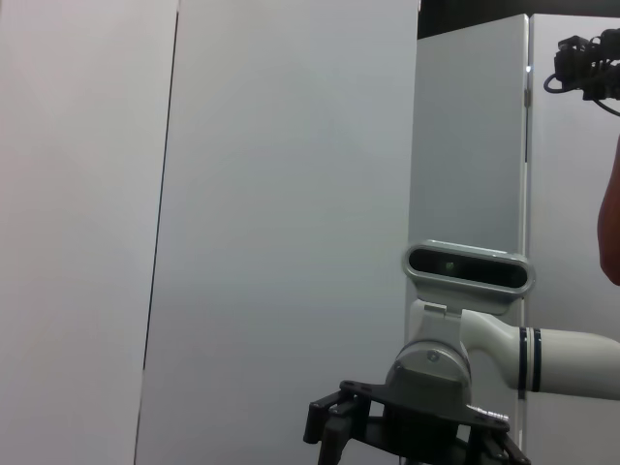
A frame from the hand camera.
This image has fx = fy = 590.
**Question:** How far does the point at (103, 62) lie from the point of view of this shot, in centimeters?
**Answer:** approx. 78.9 cm

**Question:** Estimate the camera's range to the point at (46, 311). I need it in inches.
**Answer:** approx. 26.1 in

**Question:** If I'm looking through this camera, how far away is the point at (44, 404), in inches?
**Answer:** approx. 26.0 in

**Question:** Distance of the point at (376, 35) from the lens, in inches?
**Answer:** approx. 37.3 in

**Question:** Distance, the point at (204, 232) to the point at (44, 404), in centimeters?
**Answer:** approx. 35.4 cm

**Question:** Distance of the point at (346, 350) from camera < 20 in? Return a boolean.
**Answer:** false

